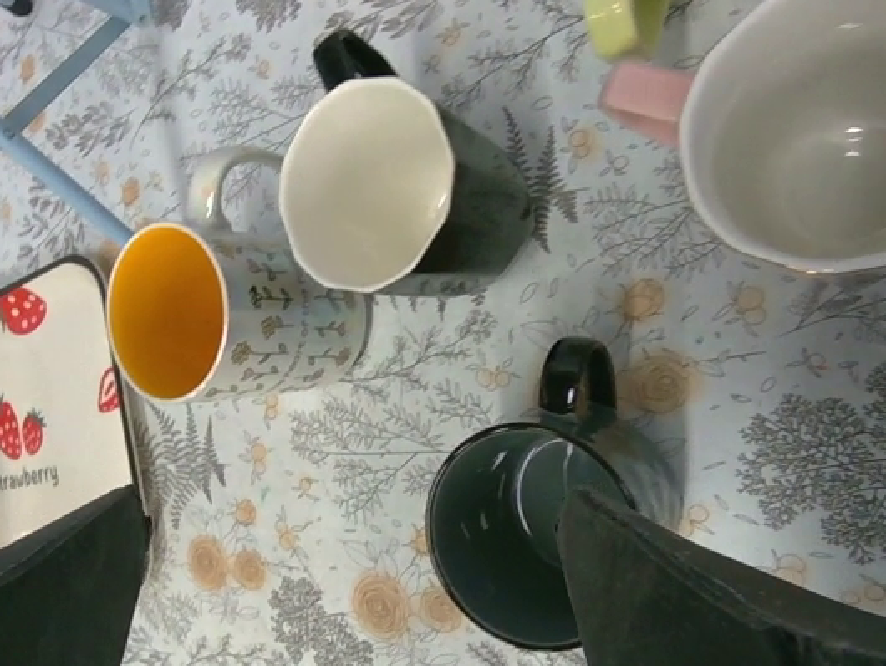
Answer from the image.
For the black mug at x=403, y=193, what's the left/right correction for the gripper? 0.8 inches right
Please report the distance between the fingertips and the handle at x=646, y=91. about 7.0 inches
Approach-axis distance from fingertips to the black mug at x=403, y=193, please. about 7.2 inches
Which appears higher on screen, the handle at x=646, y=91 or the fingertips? the handle at x=646, y=91
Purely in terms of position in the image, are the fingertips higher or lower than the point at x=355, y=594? higher
